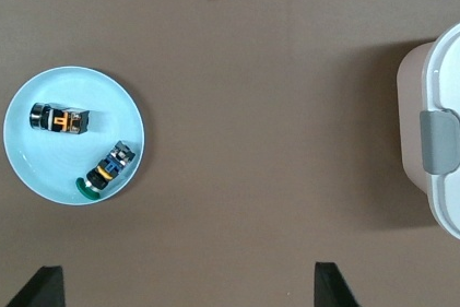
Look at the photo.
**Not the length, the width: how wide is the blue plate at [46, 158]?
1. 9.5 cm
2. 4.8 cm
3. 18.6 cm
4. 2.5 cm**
3

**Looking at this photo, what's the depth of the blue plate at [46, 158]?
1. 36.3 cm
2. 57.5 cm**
2

